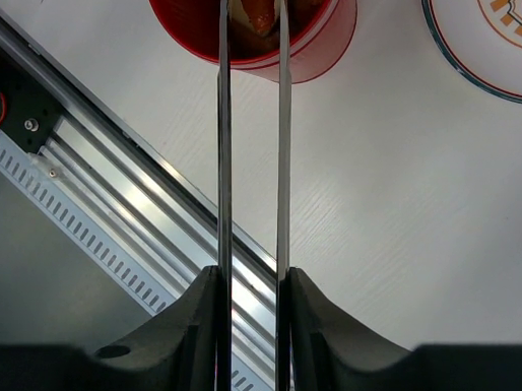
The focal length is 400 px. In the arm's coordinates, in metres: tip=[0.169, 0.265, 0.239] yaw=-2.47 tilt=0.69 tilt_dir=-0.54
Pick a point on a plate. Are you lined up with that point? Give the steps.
Plate: pixel (506, 28)
Going straight down, the gripper lands at: (328, 186)
Gap right in the picture ≈ 0.130 m
Gap up in the picture ≈ 0.123 m
Picture right, in the arm's axes = (cos(yaw), sin(yaw)) = (cos(-2.47), sin(-2.47)) = (-0.783, -0.622)
Picture up, in the arm's axes = (-sin(yaw), cos(yaw)) = (0.622, -0.783)
Move = gap right * picture right + gap up * picture up = 0.130 * (-0.783, -0.622) + 0.123 * (0.622, -0.783) = (-0.025, -0.177) m
New position = tip + move = (0.169, 0.265) + (-0.025, -0.177) = (0.144, 0.088) m
Length of the move = sqrt((-0.025)^2 + (-0.177)^2) = 0.179 m
Lined up (within 0.02 m)? 0.179 >= 0.02, so no
